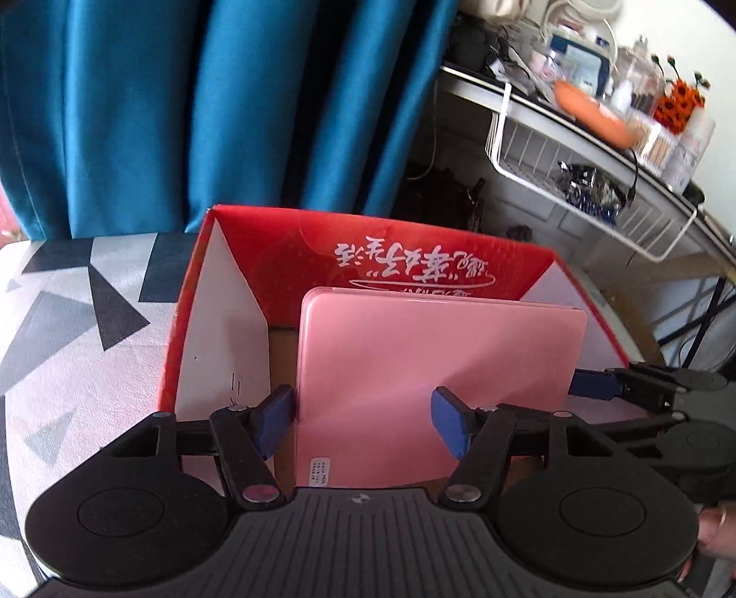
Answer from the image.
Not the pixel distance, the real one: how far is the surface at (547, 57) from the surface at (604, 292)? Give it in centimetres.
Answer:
79.1 cm
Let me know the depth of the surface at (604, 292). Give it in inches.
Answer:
35.9 in
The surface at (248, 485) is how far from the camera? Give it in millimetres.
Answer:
62 mm
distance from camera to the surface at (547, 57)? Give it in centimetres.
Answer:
39.5 cm
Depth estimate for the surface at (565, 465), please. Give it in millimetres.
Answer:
62 mm
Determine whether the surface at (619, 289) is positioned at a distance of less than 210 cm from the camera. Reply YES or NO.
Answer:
YES
